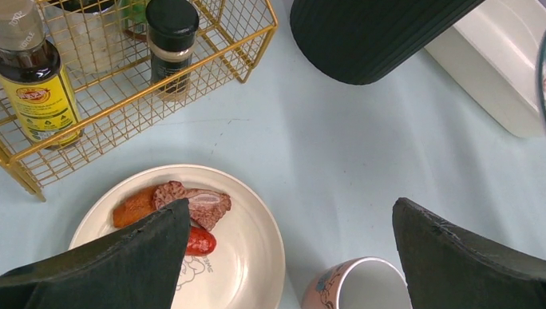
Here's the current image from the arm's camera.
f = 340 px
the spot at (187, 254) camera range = 33.8 centimetres
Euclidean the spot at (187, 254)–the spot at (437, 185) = 37.0 centimetres
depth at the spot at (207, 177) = 37.0 centimetres
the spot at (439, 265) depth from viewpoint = 9.8 centimetres
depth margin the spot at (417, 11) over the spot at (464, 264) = 28.0 centimetres
